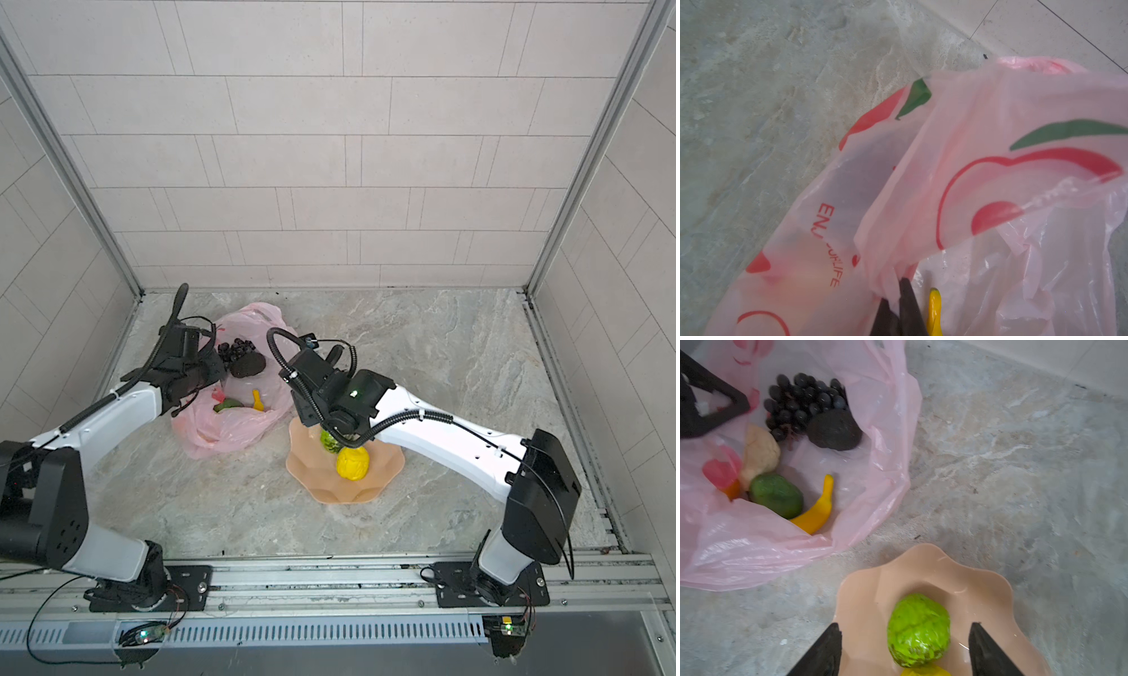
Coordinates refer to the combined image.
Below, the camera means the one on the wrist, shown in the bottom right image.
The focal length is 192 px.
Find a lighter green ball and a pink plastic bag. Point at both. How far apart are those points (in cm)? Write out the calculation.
Lighter green ball: at (918, 630), depth ≈ 20.3 cm
Pink plastic bag: at (728, 548), depth ≈ 18.9 cm
Gap across the image ≈ 20.6 cm
Depth gap = 20.3 − 18.9 = 1.4 cm
Distance = √(gap across the image² + depth gap²) = √(20.6² + 1.4²) = 20.6 cm
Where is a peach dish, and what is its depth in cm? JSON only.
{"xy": [864, 583], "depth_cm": 23.3}
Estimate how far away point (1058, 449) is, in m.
0.338
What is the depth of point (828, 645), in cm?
7.7
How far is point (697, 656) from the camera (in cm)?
25.6
